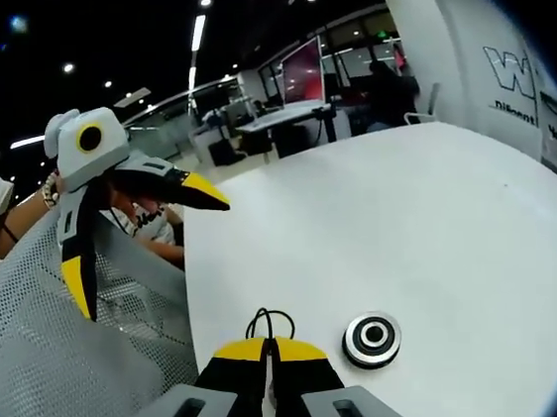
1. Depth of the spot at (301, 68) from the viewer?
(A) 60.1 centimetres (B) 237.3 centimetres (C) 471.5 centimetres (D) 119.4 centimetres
A
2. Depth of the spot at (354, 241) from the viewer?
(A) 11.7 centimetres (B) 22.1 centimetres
B
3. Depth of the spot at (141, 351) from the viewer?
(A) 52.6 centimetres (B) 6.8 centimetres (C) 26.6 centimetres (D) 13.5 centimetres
D
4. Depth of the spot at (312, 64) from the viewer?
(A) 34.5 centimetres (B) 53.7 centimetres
B
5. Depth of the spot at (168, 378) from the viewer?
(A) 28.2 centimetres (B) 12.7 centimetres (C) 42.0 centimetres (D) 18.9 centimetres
B
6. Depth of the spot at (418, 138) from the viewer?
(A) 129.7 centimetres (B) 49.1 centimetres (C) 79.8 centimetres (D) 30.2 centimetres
B
